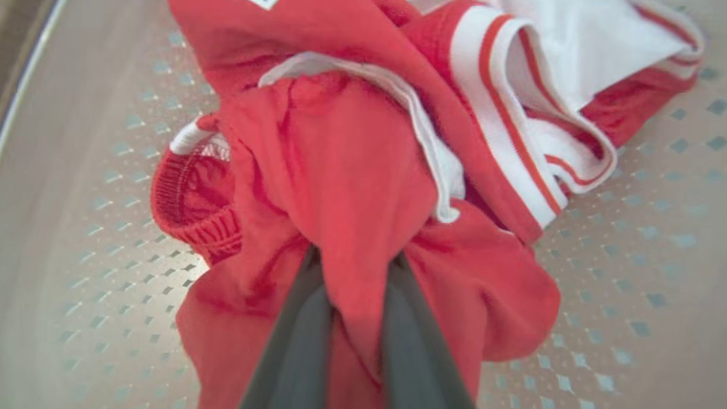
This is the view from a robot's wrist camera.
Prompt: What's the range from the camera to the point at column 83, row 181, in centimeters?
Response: 13.8 cm

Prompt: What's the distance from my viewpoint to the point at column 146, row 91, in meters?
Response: 0.142 m

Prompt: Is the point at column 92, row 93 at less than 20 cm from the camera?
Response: yes

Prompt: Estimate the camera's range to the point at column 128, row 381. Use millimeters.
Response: 171 mm

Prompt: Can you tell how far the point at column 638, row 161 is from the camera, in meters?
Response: 0.132 m

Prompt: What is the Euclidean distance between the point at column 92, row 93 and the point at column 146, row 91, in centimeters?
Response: 2.3 cm

